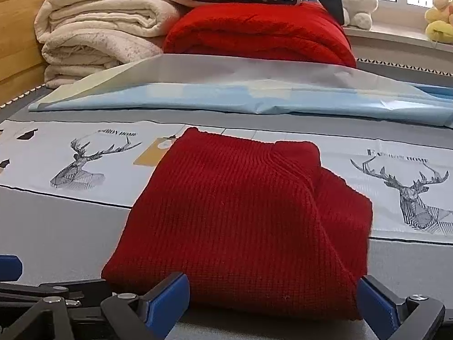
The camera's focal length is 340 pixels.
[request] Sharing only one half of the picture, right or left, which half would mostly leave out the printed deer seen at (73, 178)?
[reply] right
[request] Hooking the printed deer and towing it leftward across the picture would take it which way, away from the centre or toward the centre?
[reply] away from the centre
